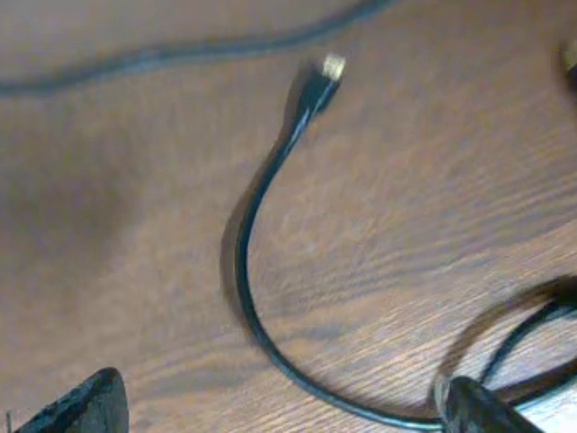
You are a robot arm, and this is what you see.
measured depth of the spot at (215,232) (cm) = 25
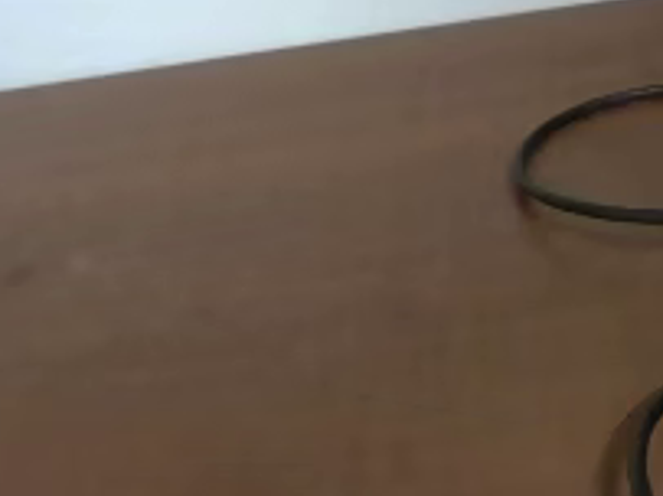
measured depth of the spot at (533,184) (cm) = 45
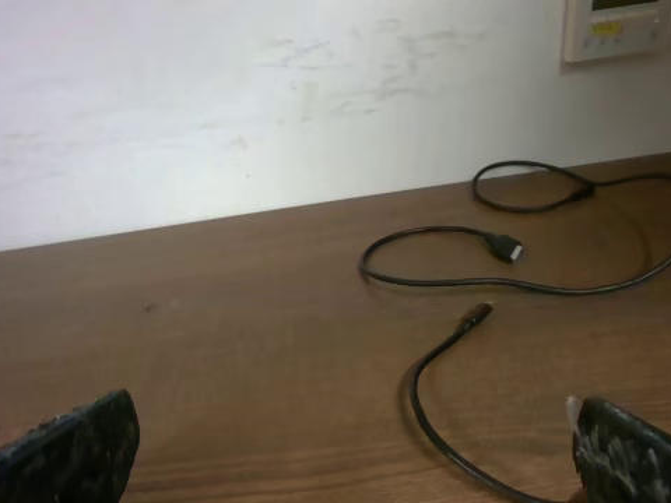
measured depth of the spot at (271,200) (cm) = 63
